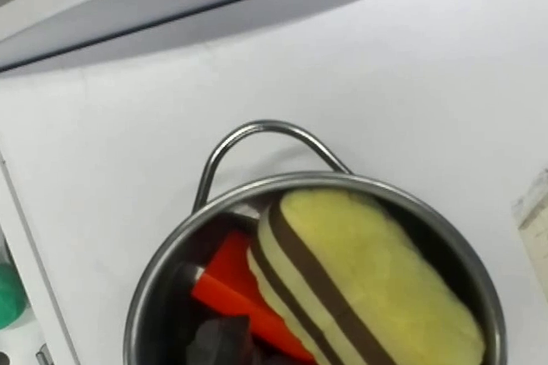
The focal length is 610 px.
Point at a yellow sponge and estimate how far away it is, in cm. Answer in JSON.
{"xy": [375, 316], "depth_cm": 18.2}
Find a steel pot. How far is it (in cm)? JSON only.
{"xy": [164, 318], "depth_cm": 21.6}
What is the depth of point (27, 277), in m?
0.246
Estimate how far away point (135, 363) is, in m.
0.200
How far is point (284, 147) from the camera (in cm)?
23.4
